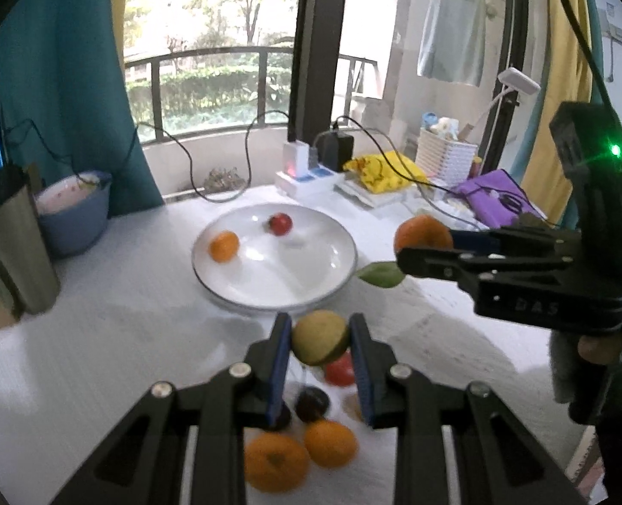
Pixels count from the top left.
The surface at x=473, y=389 appears at a camera distance of 6 cm.
From where the picture was taken, the surface at x=277, y=261 is about 30 cm away.
The distance of the surface at x=277, y=234 from the surface at x=112, y=349 is about 24 cm.
Measured from the camera, the farther of the surface at x=361, y=251 and the surface at x=112, y=349 is the surface at x=361, y=251.
The surface at x=530, y=332 lies at roughly 23 cm from the camera.
The image puts the surface at x=495, y=355 at a depth of 21 cm.
In camera coordinates, the surface at x=277, y=234 has a depth of 33 cm.
